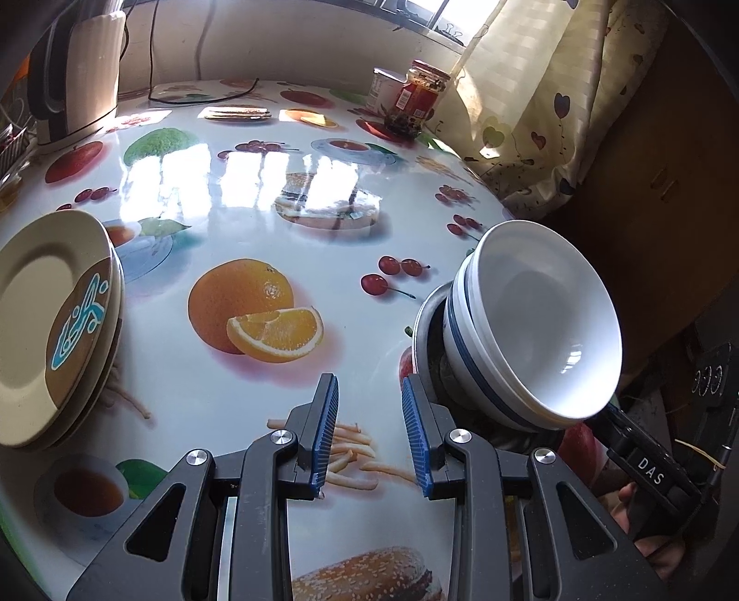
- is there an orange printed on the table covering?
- Yes, with a cut wedge.
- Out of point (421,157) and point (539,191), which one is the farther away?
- point (539,191)
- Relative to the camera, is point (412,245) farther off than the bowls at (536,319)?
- yes
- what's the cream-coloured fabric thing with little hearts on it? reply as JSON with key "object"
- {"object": "curtain"}
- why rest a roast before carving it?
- Resting lets the juices settle so less runs out when you slice it.
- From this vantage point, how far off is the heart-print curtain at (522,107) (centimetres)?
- 41.2cm
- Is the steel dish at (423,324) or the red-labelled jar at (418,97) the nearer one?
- the steel dish
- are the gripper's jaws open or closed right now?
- The gripper's jaws are open.
